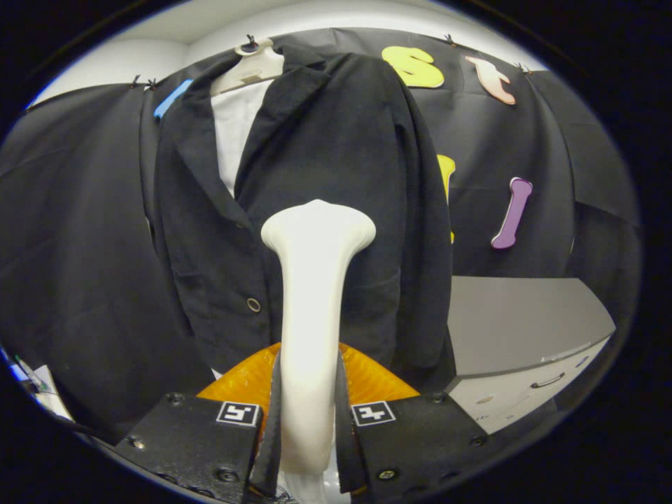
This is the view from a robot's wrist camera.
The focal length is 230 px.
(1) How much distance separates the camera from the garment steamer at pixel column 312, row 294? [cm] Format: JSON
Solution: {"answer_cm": 12.8}
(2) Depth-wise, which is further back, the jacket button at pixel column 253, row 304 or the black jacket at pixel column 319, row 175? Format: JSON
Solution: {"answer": "jacket button"}
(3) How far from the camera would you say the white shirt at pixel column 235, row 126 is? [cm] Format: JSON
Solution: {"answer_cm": 22.6}
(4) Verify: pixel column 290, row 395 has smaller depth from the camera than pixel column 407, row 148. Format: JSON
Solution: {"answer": true}
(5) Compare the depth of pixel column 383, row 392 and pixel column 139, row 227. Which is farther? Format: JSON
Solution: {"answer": "pixel column 139, row 227"}
